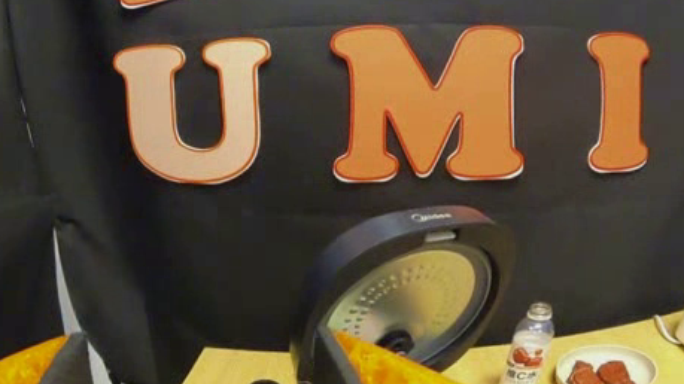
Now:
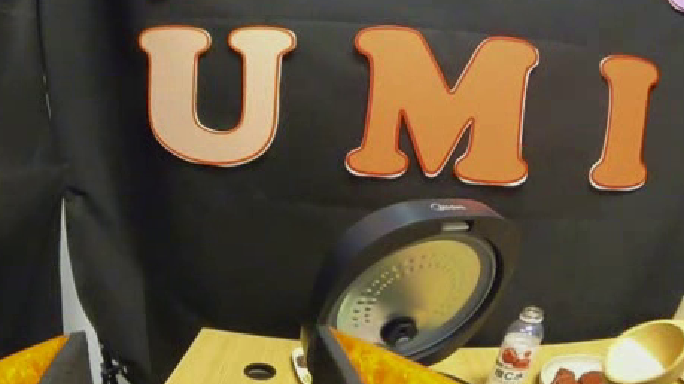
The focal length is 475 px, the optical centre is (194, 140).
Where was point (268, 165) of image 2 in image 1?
[255, 179]
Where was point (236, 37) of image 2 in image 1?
[210, 51]
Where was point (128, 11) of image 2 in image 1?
[101, 33]
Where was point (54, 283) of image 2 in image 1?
[53, 313]
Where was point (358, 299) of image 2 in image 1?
[350, 309]
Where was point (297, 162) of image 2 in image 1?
[284, 174]
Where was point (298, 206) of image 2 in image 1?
[289, 218]
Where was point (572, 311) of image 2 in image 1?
[583, 302]
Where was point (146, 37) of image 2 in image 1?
[121, 59]
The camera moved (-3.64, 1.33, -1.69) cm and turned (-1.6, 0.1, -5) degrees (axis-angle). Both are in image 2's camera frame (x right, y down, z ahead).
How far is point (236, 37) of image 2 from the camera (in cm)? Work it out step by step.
In image 1: (210, 51)
Lens distortion: too large to triangulate
Depth ≈ 92.2 cm
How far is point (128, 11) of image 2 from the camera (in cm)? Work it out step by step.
In image 1: (101, 33)
Lens distortion: too large to triangulate
Depth ≈ 99.6 cm
